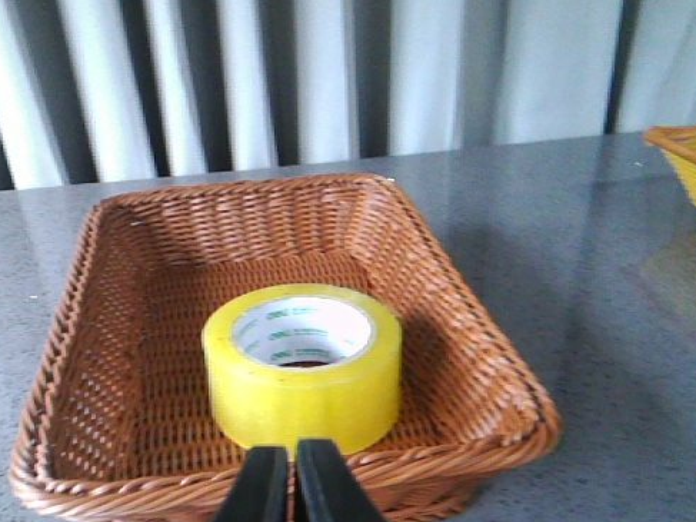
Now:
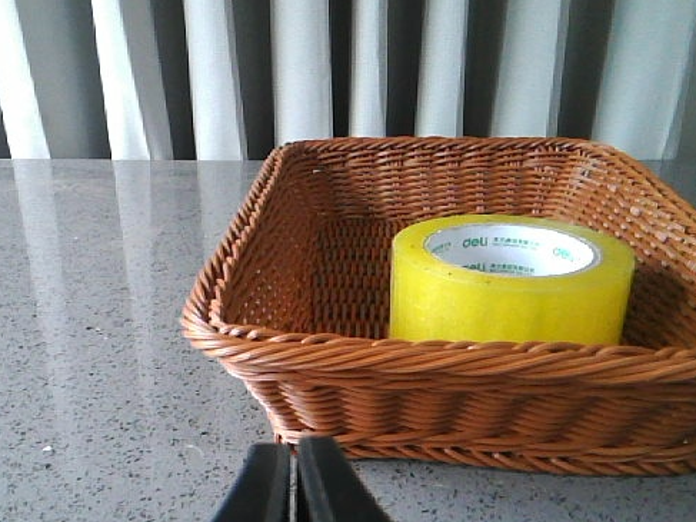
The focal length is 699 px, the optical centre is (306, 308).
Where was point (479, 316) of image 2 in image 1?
[279, 409]
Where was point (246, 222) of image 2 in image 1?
[65, 327]
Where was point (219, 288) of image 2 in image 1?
[43, 427]
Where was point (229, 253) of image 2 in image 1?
[50, 378]
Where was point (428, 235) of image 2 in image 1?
[234, 319]
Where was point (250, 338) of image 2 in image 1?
[75, 492]
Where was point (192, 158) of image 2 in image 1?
[10, 187]
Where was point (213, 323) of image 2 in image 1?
[40, 479]
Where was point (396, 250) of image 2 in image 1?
[207, 344]
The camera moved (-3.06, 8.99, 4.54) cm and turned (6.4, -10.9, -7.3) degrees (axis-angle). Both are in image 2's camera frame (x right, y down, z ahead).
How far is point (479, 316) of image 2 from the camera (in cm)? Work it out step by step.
Match in image 1: (279, 409)
Lens distortion: small
Without the rotation = (279, 409) rotated by (-6.4, 10.9, 7.3) degrees = (395, 496)
Parallax in y = 496 - 316 = 180 px
Pixels from centre = 496 - 308 = 188 px
Depth = (focal length * move down - pixels from centre * move ahead) / parallax = (699 * 8.99 - 188 * 4.54) / 180 = (6284.01 - 853.52) / 180 = 5430.49 / 180 = 30.2 cm
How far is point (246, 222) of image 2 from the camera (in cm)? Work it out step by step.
Match in image 1: (65, 327)
Lens distortion: small
Without the rotation = (65, 327) rotated by (-6.4, 10.9, 7.3) degrees = (200, 382)
Parallax in y = 382 - 222 = 160 px
Pixels from centre = 382 - 308 = 74 px
Depth = (focal length * move down - pixels from centre * move ahead) / parallax = (699 * 8.99 - 74 * 4.54) / 160 = (6284.01 - 335.96) / 160 = 5948.05 / 160 = 37.2 cm
